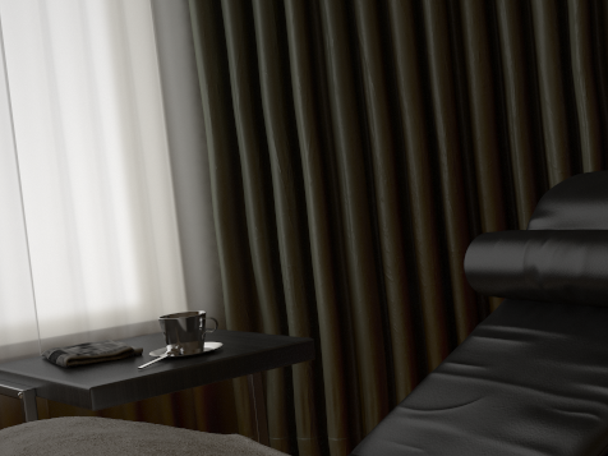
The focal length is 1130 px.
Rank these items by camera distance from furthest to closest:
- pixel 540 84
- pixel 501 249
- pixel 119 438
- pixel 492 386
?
pixel 540 84 > pixel 501 249 > pixel 492 386 > pixel 119 438

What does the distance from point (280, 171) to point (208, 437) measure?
4.52 feet

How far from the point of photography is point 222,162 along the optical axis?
323 cm

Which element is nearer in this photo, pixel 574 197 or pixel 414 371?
pixel 574 197

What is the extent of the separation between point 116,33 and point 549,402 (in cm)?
187

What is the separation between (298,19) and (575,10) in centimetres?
75

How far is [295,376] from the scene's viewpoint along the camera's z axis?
3.18 metres

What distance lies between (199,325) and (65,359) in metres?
0.28

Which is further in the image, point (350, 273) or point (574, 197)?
point (350, 273)

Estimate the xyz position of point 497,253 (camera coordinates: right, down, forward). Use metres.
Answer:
(0.37, 0.05, 2.13)

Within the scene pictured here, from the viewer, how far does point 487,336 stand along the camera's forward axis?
2.16 m

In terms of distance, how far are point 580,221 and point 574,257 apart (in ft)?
0.76

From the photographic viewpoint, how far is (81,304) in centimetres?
315

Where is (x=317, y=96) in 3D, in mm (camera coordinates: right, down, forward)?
(38, -368, 3154)

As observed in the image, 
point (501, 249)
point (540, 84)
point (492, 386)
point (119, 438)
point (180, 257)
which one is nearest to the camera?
point (119, 438)

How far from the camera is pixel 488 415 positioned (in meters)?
1.92

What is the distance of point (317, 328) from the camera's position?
321 centimetres

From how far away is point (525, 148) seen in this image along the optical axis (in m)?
3.01

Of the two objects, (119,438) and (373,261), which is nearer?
(119,438)

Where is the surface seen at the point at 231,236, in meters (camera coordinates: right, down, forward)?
(-0.21, 0.03, 3.26)

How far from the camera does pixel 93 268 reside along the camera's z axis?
127 inches

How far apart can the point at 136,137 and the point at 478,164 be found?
967 mm

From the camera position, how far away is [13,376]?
237 cm
